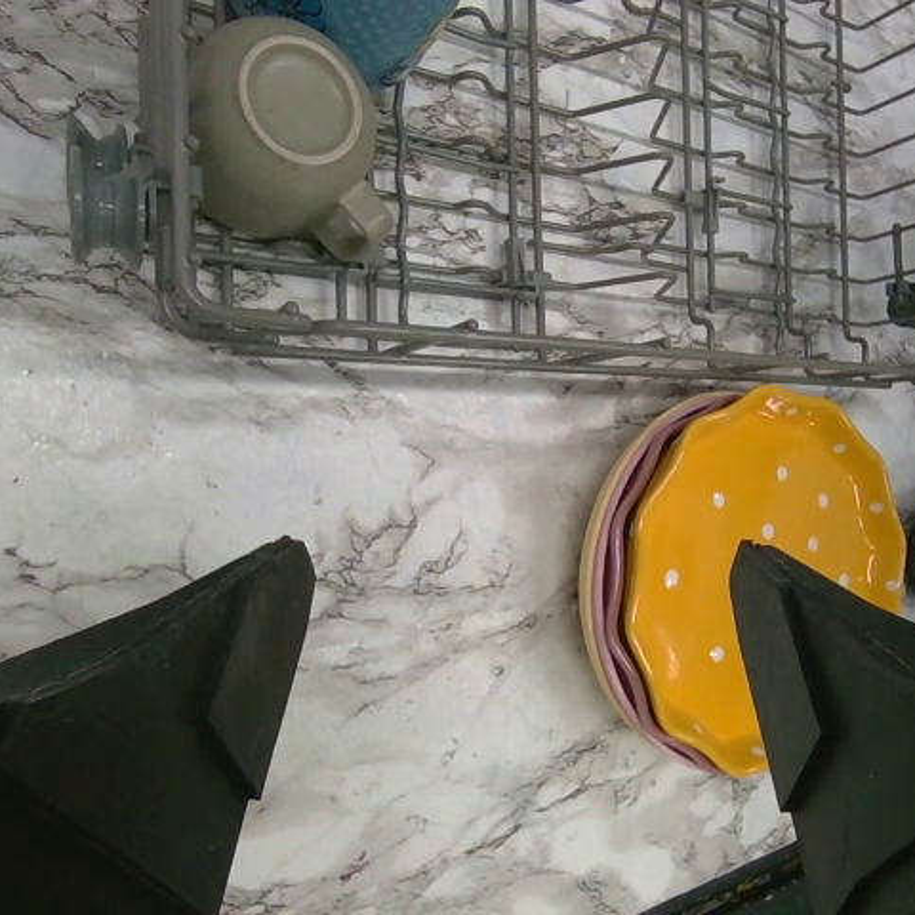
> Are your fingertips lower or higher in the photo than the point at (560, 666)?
higher
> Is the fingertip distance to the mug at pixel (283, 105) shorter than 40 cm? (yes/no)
yes
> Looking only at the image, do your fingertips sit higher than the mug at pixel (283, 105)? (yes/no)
no
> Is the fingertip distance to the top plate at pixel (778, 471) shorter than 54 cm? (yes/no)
yes
